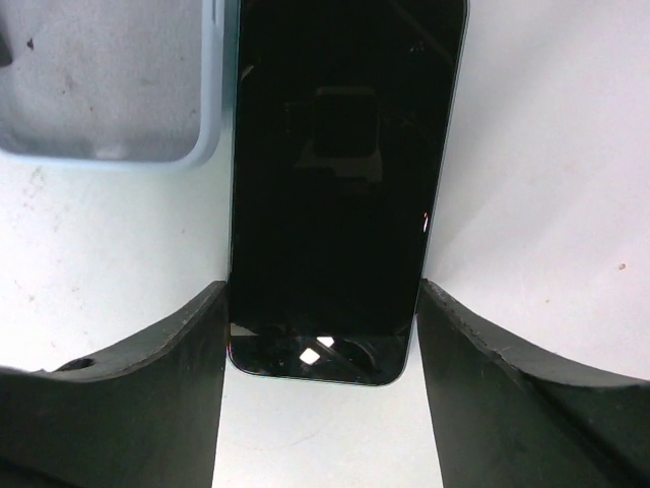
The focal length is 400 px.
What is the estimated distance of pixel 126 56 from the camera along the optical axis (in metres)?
0.131

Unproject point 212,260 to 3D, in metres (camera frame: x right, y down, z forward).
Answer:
(-0.044, 0.007, 0.155)

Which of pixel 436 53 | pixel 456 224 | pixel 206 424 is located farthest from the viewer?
pixel 456 224

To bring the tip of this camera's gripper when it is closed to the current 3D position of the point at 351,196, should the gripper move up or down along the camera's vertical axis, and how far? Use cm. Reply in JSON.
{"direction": "up", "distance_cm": 3.2}

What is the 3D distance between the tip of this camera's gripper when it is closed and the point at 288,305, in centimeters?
1.5

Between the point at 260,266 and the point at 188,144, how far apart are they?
49 mm

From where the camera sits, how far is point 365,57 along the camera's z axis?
0.127 m

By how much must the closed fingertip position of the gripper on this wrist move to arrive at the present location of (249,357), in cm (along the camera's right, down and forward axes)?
(-2.9, 2.8, 0.6)

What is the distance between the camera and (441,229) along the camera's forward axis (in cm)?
15.1

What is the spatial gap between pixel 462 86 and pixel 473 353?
0.309 ft

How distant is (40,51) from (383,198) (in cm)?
12.3

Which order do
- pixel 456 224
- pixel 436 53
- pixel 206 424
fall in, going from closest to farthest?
pixel 206 424 → pixel 436 53 → pixel 456 224

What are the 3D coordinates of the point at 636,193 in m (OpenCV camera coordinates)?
(0.114, -0.018, 0.146)

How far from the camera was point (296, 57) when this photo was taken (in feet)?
0.420

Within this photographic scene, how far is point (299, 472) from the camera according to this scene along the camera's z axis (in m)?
0.179

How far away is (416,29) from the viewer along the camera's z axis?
126 millimetres

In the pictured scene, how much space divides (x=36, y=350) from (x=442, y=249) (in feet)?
0.560

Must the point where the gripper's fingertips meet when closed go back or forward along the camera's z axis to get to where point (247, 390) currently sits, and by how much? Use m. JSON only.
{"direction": "forward", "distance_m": 0.019}

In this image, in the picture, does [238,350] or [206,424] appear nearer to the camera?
[206,424]

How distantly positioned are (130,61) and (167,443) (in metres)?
0.117

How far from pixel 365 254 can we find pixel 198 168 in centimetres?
6.7

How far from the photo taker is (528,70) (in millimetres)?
136

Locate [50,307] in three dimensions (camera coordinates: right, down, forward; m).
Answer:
(-0.112, 0.027, 0.160)

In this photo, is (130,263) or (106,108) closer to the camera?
(106,108)

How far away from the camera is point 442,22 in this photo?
12.6 cm

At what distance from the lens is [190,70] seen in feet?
0.434

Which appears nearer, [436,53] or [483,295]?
[436,53]
